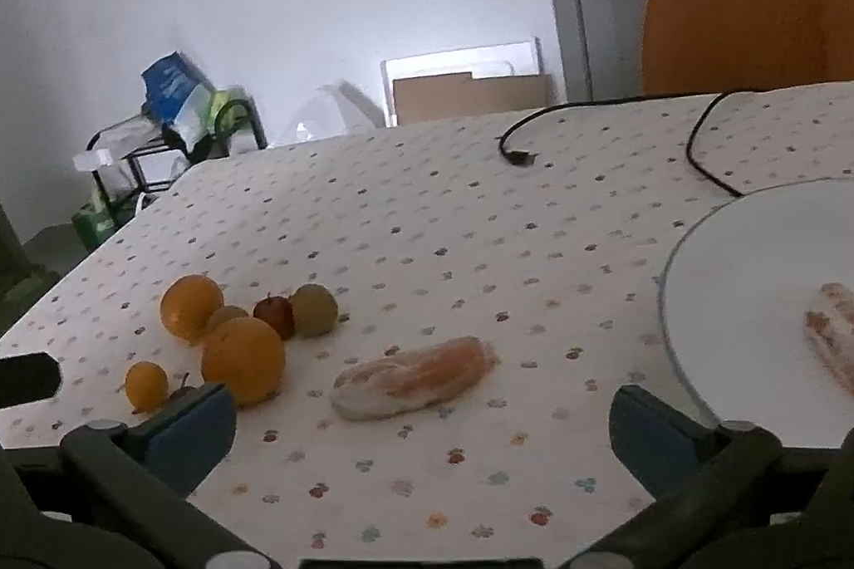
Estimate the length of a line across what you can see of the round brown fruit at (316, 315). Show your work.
Actual size ≈ 2.7 cm
Endpoints: (310, 284), (320, 336)
Apparent size = √((320 - 310)² + (336 - 284)²) = 53 px
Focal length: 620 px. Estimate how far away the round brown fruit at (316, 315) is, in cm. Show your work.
Depth = focal length × actual size / apparent size = 620 × 2.7 / 53 = 31.6 cm
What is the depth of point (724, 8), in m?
0.601
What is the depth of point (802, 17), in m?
0.597
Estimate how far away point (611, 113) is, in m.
0.498
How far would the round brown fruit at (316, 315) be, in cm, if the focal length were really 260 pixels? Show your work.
Depth = focal length × actual size / apparent size = 260 × 2.7 / 53 = 13.2 cm
